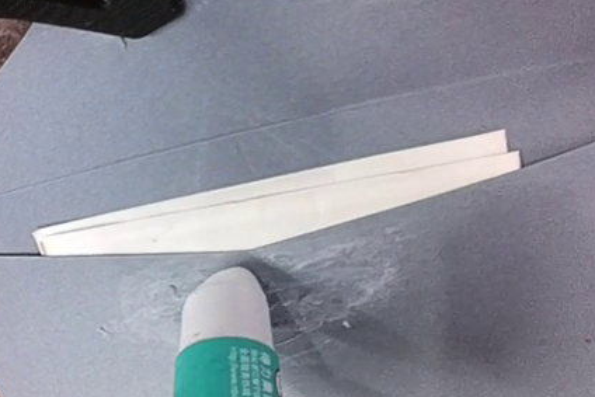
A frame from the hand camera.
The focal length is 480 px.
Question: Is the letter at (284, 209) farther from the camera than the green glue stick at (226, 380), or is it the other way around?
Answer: letter

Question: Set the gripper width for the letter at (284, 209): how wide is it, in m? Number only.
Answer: 0.015

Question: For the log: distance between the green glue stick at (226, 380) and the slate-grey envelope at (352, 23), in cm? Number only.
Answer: 7.9

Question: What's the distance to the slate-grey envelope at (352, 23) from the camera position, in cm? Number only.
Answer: 10.0

